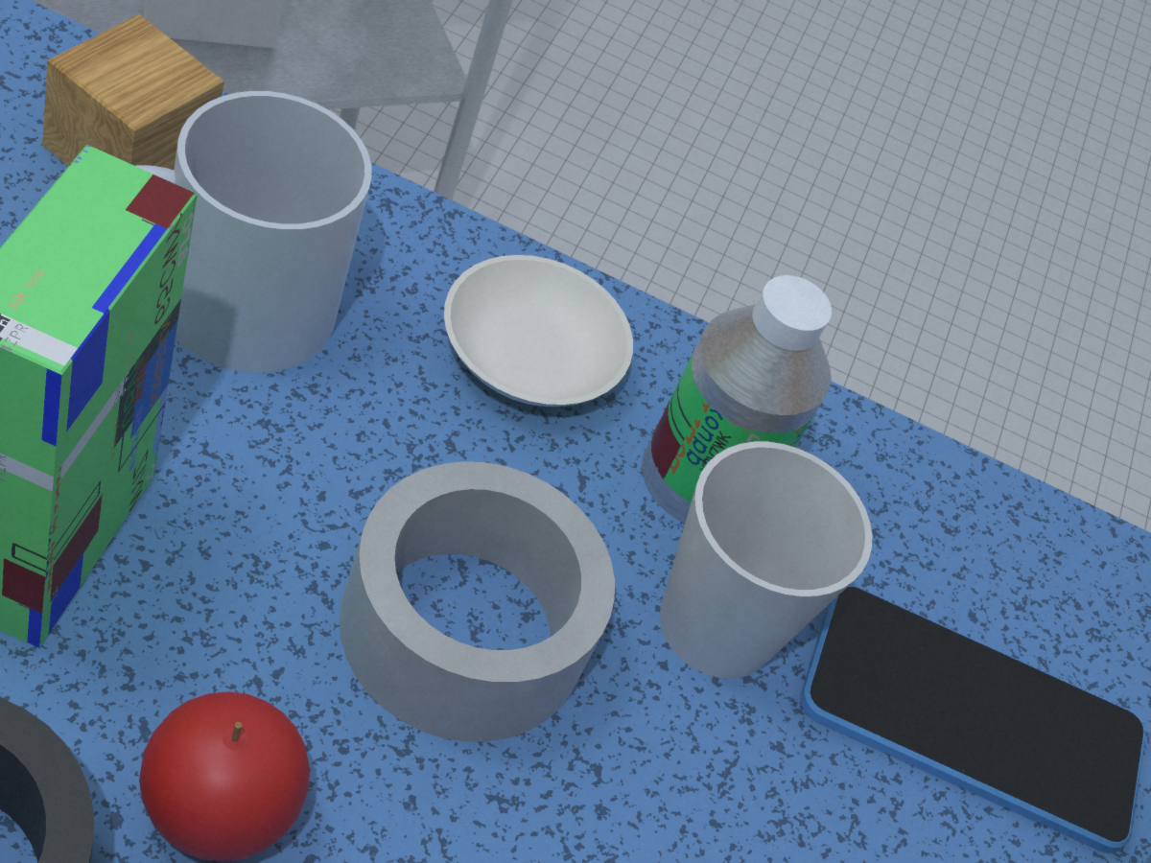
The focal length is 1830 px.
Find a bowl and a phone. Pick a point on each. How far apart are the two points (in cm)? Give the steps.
Bowl: at (538, 330), depth ≈ 87.2 cm
Phone: at (976, 718), depth ≈ 79.6 cm
Difference across the image ≈ 25.8 cm
Depth difference = 87.2 - 79.6 = 7.6 cm
Total distance = √(difference across the image² + depth difference²) = √(25.8² + 7.6²) = 26.9 cm
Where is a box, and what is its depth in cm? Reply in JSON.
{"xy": [82, 373], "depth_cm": 60.1}
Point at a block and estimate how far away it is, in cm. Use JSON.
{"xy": [124, 95], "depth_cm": 82.1}
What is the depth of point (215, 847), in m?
0.64
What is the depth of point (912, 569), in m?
0.85
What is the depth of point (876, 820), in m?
0.76
